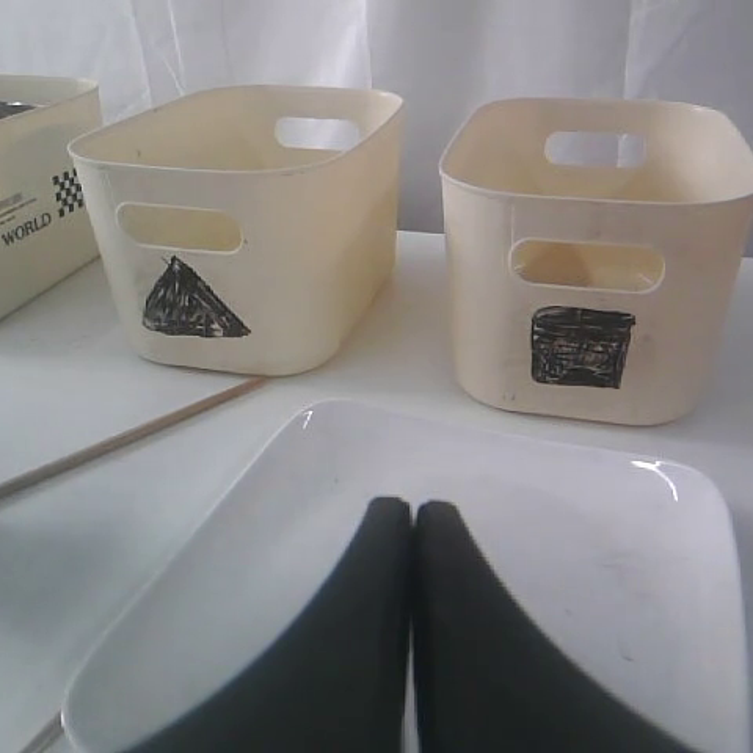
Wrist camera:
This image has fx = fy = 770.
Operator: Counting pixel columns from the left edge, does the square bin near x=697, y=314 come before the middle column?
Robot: No.
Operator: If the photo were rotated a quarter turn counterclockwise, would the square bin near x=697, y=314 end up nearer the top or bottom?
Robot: Top.
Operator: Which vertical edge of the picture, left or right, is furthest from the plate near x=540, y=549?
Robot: Left.
